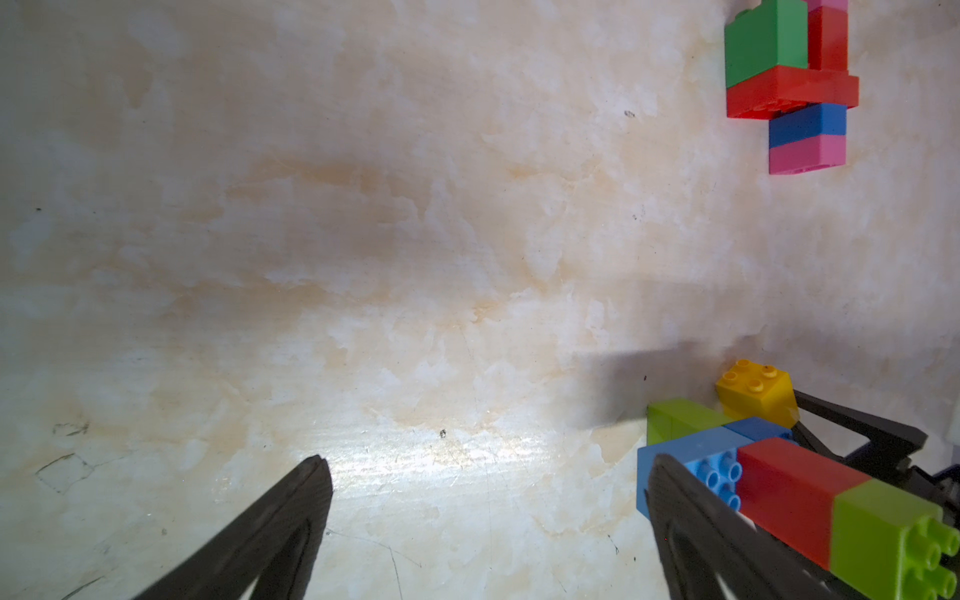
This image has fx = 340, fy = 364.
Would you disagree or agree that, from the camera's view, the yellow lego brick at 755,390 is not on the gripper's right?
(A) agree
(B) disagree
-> B
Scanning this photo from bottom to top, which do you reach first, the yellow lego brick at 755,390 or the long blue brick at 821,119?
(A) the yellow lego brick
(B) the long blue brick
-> A
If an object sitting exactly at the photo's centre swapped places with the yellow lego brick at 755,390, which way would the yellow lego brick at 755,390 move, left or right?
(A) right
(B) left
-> B
